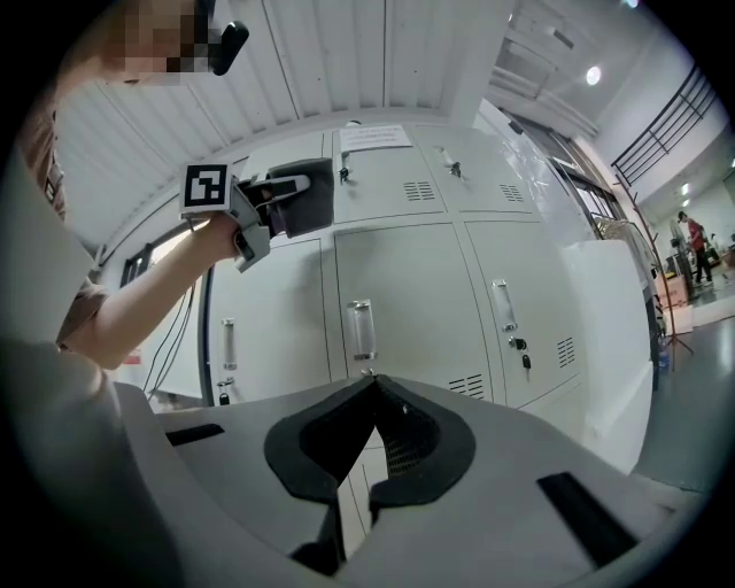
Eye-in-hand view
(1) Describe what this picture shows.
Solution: A fisheye view shows a person holding up a gripper device with a black-and-white marker in front of pale metal lockers, with another gripper's black jaws in the foreground and a room with people in the background at right.
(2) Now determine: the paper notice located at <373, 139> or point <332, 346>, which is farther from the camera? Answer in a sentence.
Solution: That would be the paper notice located at <373, 139>.
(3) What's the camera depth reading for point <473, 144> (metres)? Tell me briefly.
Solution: 0.438 m from the camera.
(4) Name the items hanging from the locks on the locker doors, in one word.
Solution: Keys
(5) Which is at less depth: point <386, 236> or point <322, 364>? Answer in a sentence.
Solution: Point <322, 364> is closer.
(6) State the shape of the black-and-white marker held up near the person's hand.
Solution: The marker is square.
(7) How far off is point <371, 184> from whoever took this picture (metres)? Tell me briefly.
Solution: 0.384 m from the camera.
